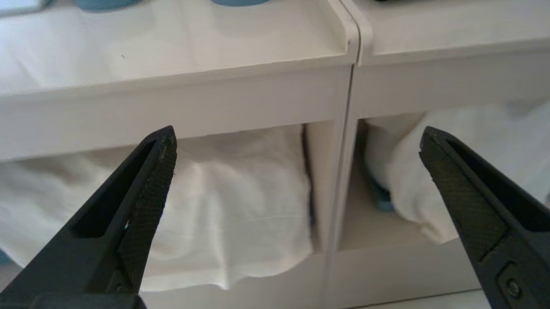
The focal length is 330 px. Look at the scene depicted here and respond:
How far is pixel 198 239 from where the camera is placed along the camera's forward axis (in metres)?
0.711

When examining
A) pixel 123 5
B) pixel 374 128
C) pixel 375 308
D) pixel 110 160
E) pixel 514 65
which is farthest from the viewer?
pixel 375 308

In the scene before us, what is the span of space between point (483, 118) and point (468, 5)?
0.258m

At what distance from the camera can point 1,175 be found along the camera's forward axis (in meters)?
0.688

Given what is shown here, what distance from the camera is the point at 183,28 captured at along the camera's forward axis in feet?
1.515

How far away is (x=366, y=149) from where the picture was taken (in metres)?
0.829

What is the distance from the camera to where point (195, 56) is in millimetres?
403

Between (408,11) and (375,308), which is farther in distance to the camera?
(375,308)

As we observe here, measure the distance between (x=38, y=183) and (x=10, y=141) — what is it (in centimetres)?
32.6

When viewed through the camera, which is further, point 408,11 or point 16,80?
point 408,11

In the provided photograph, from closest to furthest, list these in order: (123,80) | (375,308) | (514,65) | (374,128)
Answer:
(123,80)
(514,65)
(374,128)
(375,308)

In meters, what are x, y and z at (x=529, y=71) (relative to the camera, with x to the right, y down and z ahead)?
(0.337, -0.111, 0.435)

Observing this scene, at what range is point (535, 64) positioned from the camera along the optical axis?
427 millimetres

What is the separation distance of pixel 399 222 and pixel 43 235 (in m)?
0.797

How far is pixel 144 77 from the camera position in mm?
375

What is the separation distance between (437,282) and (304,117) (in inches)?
30.51

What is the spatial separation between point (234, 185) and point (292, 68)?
351mm

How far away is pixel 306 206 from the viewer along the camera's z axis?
0.740 metres

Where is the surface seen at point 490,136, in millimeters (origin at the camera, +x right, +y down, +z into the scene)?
(435, -37, 666)

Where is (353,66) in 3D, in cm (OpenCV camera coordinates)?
(9.6, -10.8, 40.1)

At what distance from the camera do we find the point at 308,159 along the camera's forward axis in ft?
2.437

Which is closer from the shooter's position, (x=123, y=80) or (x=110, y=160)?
(x=123, y=80)

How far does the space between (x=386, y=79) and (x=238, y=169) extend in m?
0.359
